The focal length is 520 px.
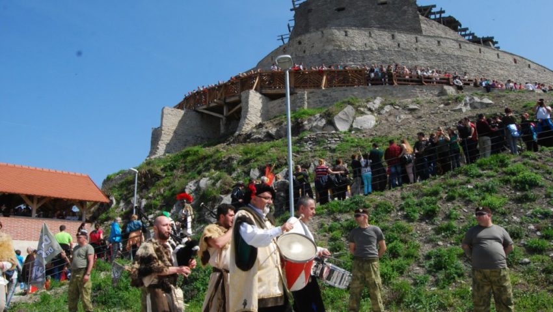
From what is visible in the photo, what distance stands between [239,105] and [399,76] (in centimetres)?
886

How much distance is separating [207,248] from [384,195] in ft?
27.4

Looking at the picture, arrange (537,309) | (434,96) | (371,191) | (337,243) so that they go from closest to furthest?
(537,309), (337,243), (371,191), (434,96)

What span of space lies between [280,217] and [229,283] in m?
8.58

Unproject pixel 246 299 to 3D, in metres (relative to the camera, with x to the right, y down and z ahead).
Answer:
(-0.27, 1.32, 4.76)

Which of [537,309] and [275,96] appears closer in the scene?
[537,309]

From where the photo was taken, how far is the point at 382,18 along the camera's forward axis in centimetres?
4422

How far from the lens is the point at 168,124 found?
99.2 feet

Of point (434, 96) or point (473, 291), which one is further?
point (434, 96)

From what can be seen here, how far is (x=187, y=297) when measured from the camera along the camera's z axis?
9812 millimetres

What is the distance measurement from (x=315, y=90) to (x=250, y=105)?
11.4 ft

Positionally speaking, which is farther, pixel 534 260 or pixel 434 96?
pixel 434 96

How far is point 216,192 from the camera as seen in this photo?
18.6m

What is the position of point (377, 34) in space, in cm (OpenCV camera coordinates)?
(745, -891, 3806)

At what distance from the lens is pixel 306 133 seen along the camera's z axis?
897 inches

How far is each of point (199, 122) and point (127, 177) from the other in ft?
20.1

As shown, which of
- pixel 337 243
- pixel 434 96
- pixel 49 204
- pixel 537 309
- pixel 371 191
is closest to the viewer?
pixel 537 309

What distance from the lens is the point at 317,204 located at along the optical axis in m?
14.0

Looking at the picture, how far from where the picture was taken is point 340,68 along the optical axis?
29.1 m

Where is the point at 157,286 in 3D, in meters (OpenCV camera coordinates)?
(-1.31, 1.44, 5.70)

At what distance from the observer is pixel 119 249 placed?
13391 mm

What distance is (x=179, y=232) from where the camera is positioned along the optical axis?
9.72 meters

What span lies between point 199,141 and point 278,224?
18.6 metres
